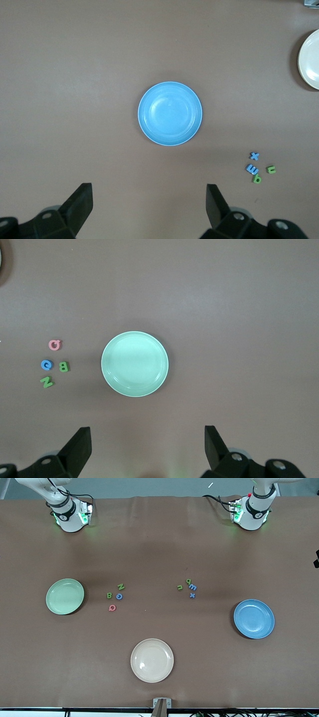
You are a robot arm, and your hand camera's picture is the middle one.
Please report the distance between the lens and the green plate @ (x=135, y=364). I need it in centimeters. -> Close to 58.9 cm.
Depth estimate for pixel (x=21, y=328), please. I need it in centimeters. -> Around 57.7 cm.
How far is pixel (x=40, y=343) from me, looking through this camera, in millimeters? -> Estimated at 584 mm.
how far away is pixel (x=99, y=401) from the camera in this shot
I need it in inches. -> Close to 24.2 in.
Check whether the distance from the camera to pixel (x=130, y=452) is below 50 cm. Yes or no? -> No.
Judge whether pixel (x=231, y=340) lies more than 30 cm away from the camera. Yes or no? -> Yes.
